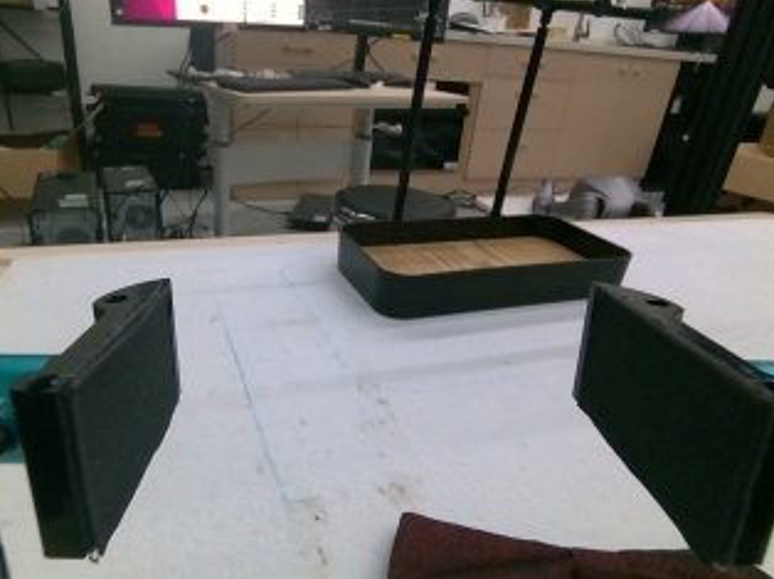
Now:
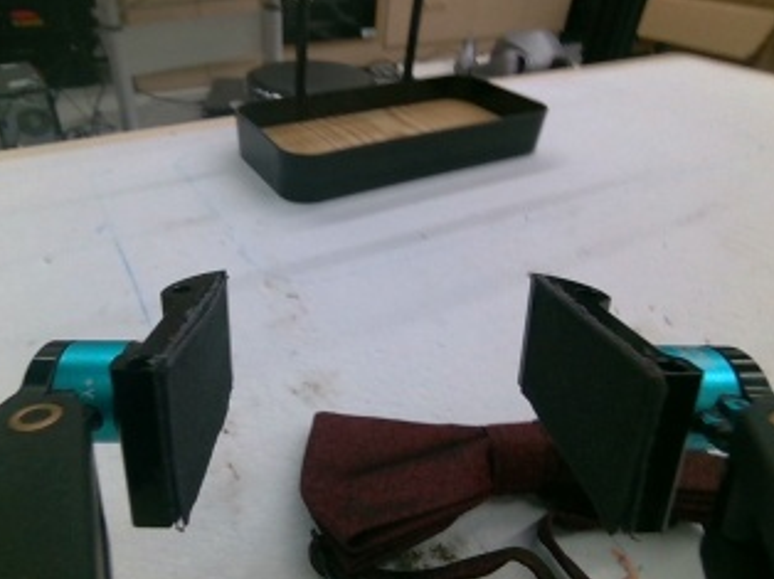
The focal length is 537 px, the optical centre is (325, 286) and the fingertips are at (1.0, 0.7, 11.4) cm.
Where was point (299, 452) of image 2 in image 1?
[386, 548]
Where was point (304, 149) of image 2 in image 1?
[397, 269]
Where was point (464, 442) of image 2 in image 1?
[548, 560]
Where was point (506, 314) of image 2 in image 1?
[587, 446]
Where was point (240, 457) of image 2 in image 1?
[329, 544]
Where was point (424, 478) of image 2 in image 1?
out of view
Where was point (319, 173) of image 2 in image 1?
[411, 293]
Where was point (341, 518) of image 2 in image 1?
out of view
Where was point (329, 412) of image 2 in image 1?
[415, 513]
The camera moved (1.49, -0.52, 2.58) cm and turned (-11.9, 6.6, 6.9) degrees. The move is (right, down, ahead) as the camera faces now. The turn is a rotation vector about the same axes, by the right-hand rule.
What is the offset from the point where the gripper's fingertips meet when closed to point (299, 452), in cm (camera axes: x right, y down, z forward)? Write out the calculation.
In image 1: (386, 548)
Lens distortion: small
Corrected for the turn = (386, 548) rotated by (11.9, -6.6, -6.9) degrees = (344, 415)
Shift in x = 344 − 299 = 45 px
Pixels from centre = 344 − 325 = 19 px
Depth = (focal length × move right − pixels from centre × move ahead) / shift = (537 × 1.49 − 19 × 2.58) / 45 = (800.13 − 49.02) / 45 = 751.11 / 45 = 16.7 cm
Right of the camera = (x − centre x) × depth / focal length = (299 − 325) × 16.7 / 537 = -0.8 cm
Down from the camera = (y − centre y) × depth / focal length = (452 − 286) × 16.7 / 537 = 5.2 cm
From the fingertips = (right, down, depth) − fingertips = (-0.8, 5.2, 16.7) − (1.0, 0.7, 11.4) = (-1.8, 4.5, 5.3) cm
Between the fingers? no
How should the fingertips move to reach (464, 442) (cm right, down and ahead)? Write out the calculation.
In image 1: (548, 560)
Lens distortion: small
Corrected for the turn = (548, 560) rotated by (11.9, -6.6, -6.9) degrees = (487, 402)
Shift in y = 402 − 442 = -40 px
Pixels from centre = 402 − 286 = 116 px
Depth = (focal length × move down − pixels from centre × move ahead) / shift = (537 × (-0.52) − 116 × 2.58) / (-40) = (-279.24 − 299.28) / (-40) = -578.52 / (-40) = 14.5 cm
Right of the camera = (x − centre x) × depth / focal length = (464 − 325) × 14.5 / 537 = 3.8 cm
Down from the camera = (y − centre y) × depth / focal length = (442 − 286) × 14.5 / 537 = 4.2 cm
From the fingertips = (right, down, depth) − fingertips = (3.8, 4.2, 14.5) − (1.0, 0.7, 11.4) = (2.8, 3.5, 3.1) cm
Between the fingers? no
